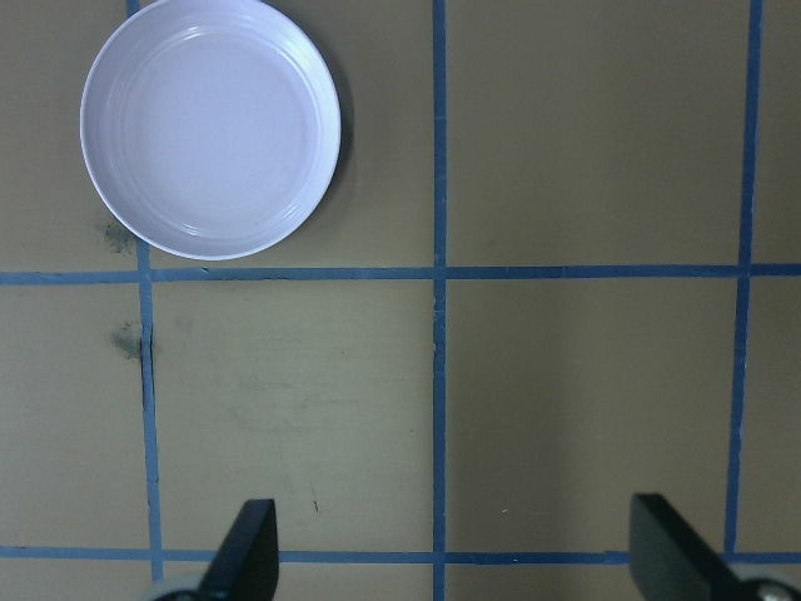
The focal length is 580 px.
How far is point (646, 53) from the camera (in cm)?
44.3
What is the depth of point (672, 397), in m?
0.466
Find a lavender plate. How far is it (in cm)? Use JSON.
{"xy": [210, 124], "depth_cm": 45.5}
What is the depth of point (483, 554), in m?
0.481
